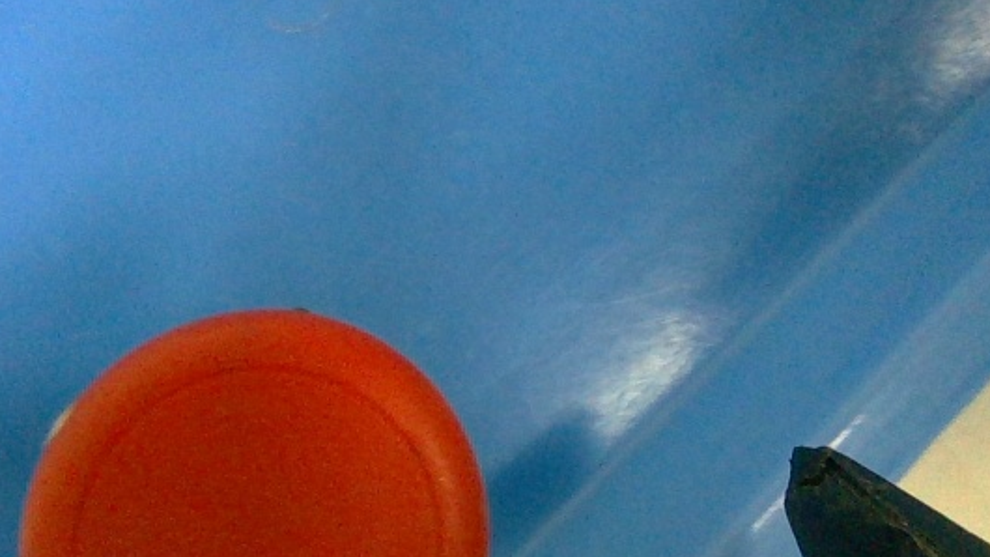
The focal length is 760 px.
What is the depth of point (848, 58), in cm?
15.1
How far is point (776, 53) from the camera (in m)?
0.149
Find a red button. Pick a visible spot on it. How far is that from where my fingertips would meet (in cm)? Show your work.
Where the fingertips would meet: pixel (486, 486), depth ≈ 10.0 cm
Red button: pixel (253, 522), depth ≈ 6.0 cm
Forward = object depth − fingertip depth = 6.0 − 10.0 = -4.0 cm
Right of the fingertips ≈ -2.2 cm
Down from the fingertips ≈ -0.6 cm
Total distance = √(forward² + right² + down²) = √((-4.0)² + (-2.2)² + (-0.6)²) = 4.6 cm
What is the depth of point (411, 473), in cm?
5.9
